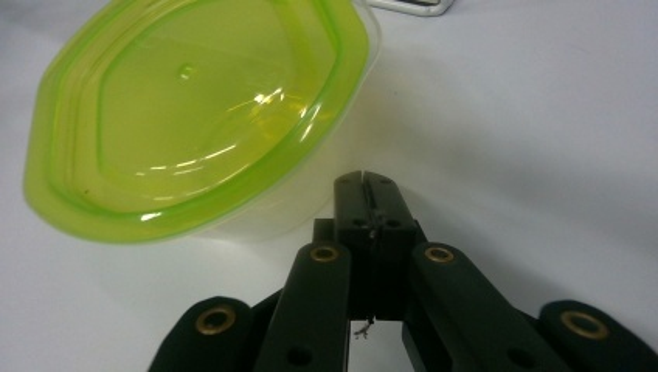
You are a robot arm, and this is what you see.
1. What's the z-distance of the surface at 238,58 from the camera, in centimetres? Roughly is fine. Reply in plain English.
Seen from the camera, the surface at 238,58 lies at a depth of 17 cm.
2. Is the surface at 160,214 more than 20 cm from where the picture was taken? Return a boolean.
false
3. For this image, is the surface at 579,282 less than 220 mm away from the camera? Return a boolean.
true
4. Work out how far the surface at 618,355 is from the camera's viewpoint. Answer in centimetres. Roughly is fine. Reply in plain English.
The distance between the lens and the surface at 618,355 is 5 cm.
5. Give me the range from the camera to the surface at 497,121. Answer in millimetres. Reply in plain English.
The surface at 497,121 appears at a camera distance of 132 mm.
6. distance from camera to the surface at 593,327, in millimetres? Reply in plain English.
The distance between the lens and the surface at 593,327 is 55 mm.
